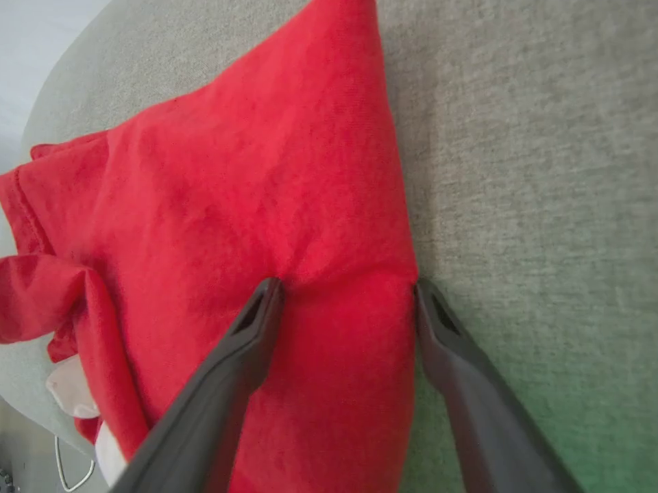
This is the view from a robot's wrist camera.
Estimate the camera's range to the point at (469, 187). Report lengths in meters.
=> Close to 0.095 metres.
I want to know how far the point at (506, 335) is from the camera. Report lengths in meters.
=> 0.087 metres.
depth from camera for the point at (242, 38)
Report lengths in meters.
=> 0.164 metres, roughly.
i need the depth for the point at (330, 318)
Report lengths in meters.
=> The camera is 0.102 metres from the point at (330, 318).
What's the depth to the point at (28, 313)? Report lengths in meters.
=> Approximately 0.155 metres.
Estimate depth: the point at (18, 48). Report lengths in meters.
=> Roughly 0.679 metres.
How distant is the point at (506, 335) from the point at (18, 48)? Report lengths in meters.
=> roughly 0.992 metres
